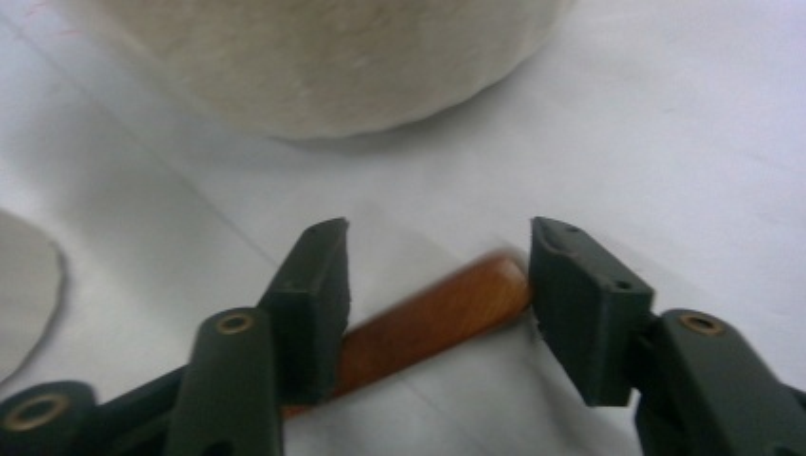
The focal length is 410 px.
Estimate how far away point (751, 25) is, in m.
0.14
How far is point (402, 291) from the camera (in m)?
0.12
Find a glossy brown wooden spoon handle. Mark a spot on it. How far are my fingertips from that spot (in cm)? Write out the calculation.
Where the fingertips would meet: pixel (435, 251), depth: about 11.2 cm
Glossy brown wooden spoon handle: pixel (438, 314), depth: about 10.5 cm
Forward = object depth - fingertip depth = 10.5 - 11.2 = -0.7 cm
Right of the fingertips: about 0.0 cm
Down from the fingertips: about 1.6 cm
Distance = sqrt(forward^2 + right^2 + down^2) = sqrt((-0.7)^2 + 0.0^2 + 1.6^2) = 1.7 cm
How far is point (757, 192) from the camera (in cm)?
11.3
